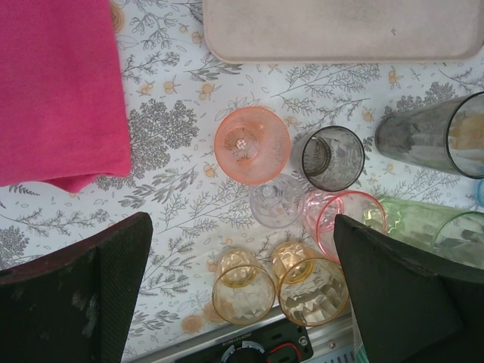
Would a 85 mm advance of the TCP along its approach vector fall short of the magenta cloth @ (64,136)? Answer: yes
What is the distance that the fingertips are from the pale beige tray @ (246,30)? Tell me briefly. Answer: Roughly 302 mm.
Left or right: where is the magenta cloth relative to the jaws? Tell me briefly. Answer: Left, no doubt.
